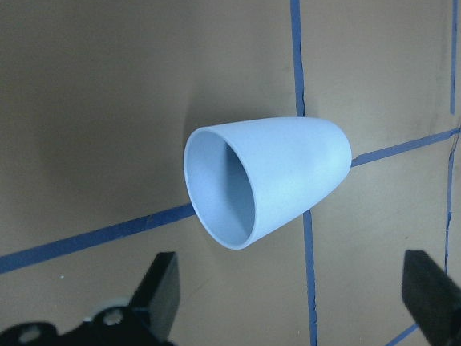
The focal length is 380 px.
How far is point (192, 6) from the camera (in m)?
0.251
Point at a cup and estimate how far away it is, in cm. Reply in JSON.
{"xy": [255, 173], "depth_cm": 20.7}
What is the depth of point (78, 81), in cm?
21.8
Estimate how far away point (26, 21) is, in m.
0.199
